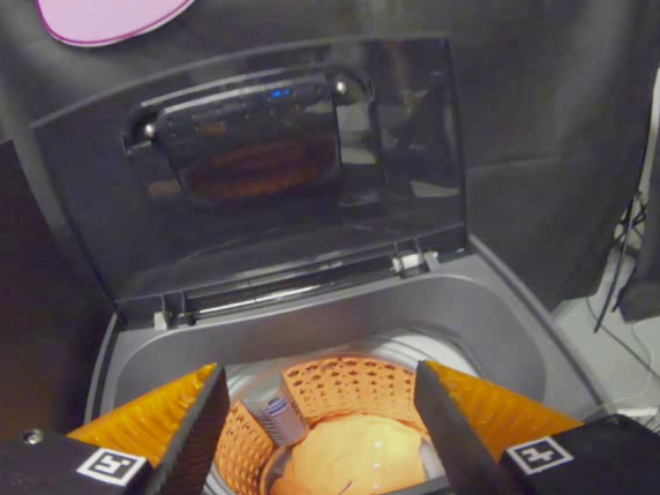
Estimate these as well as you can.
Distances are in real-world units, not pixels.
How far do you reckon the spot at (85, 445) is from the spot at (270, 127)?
About 26.8 cm apart.
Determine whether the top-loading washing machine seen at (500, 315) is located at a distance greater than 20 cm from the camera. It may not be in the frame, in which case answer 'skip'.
yes
